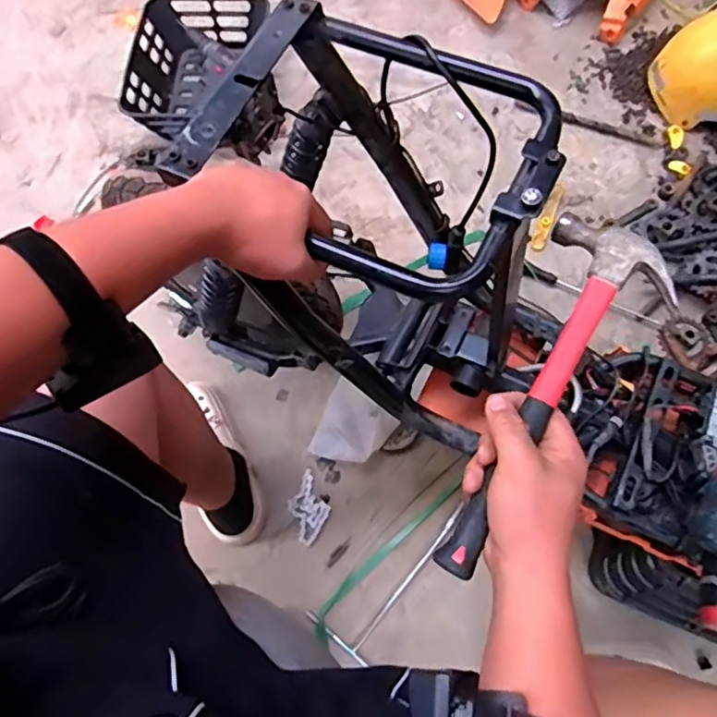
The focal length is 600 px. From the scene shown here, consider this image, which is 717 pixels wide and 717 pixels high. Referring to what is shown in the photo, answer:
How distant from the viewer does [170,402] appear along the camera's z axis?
724 millimetres

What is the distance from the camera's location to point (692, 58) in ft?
3.91

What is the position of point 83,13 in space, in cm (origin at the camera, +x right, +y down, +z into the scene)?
(-69.3, -87.0, 151.4)

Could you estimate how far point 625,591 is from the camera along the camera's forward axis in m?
0.84

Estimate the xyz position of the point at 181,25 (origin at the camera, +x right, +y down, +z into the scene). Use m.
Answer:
(-0.402, -0.757, 1.364)

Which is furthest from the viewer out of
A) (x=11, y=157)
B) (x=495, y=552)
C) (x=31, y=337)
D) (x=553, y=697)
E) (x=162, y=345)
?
(x=11, y=157)

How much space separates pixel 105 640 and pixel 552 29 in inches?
59.75

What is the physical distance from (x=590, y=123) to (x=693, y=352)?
21.65 inches

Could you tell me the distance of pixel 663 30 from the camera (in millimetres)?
1363

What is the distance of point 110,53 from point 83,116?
213 millimetres

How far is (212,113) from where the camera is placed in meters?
0.50

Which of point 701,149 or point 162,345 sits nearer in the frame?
point 162,345

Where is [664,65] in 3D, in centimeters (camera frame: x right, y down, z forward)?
(62.1, -59.5, 121.8)

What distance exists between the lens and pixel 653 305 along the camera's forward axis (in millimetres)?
1119

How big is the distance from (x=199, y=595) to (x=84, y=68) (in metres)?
1.40

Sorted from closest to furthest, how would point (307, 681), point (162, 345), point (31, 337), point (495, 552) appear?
1. point (31, 337)
2. point (495, 552)
3. point (307, 681)
4. point (162, 345)

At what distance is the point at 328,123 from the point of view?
64.3 cm

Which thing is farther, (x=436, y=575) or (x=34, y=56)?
(x=34, y=56)

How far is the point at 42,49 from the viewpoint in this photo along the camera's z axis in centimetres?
147.5

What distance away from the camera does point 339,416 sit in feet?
3.41

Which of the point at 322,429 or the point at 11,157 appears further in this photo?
the point at 11,157

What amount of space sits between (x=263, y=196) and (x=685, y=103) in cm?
114.2

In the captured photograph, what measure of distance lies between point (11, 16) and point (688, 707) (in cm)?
191.0
